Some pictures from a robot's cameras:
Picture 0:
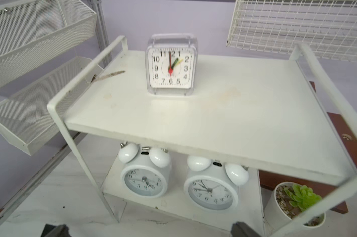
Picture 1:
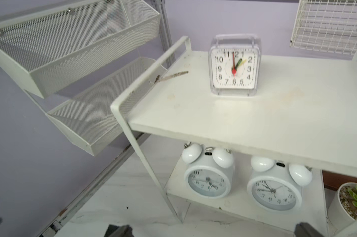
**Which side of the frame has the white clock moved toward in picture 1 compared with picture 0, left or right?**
right

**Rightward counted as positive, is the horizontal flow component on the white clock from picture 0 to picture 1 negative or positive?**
positive

